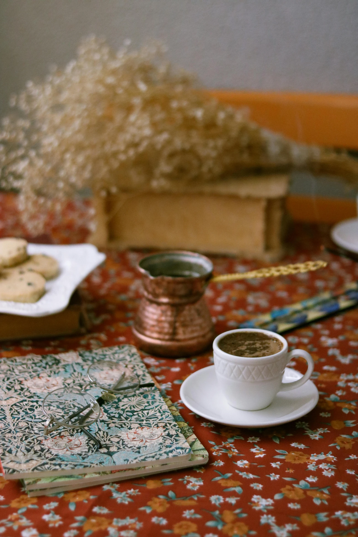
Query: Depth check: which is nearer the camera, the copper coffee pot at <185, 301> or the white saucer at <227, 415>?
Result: Looking at the copper coffee pot at <185, 301> and the white saucer at <227, 415>, the camera sits closer to the white saucer.
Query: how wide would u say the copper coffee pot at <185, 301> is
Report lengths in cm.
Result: The copper coffee pot at <185, 301> is roughly 10.1cm across.
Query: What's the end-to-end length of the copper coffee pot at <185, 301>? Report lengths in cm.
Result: A ruler laid along the copper coffee pot at <185, 301> would read about 19.9cm.
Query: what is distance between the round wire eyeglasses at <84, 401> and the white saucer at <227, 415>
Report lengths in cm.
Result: The white saucer at <227, 415> lies at a distance from the round wire eyeglasses at <84, 401> of about 12.3cm.
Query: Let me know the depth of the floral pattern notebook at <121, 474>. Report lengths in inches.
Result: The distance between the lens and the floral pattern notebook at <121, 474> is 23.9in.
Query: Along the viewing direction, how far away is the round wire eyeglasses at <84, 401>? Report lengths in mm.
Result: Seen from the camera, the round wire eyeglasses at <84, 401> lies at a depth of 679mm.
